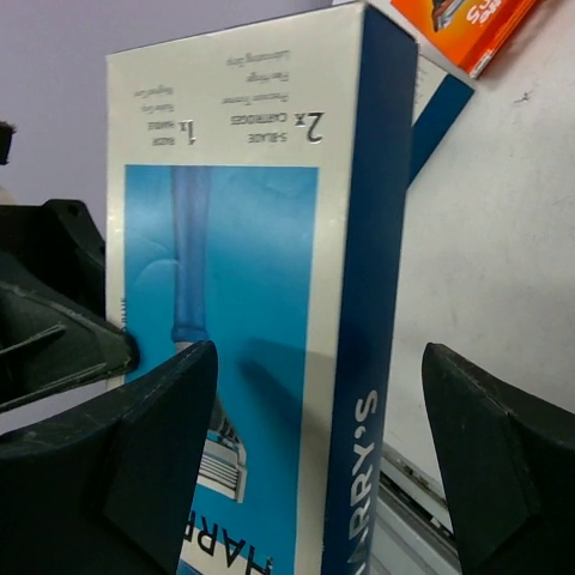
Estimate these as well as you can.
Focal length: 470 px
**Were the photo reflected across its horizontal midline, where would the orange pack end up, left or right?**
right

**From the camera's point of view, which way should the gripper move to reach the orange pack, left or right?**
right

